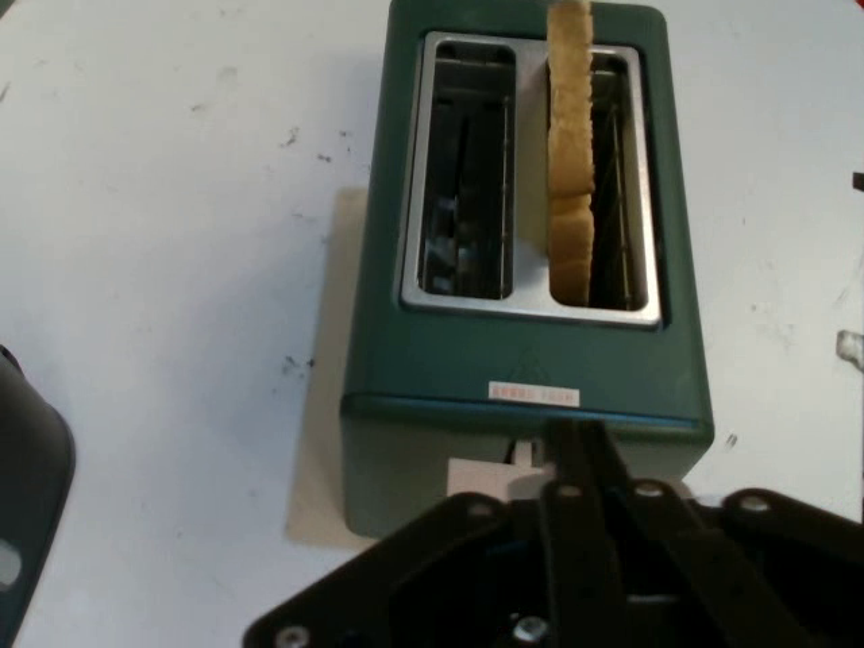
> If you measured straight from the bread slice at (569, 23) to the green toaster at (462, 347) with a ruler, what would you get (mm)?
roughly 119 mm
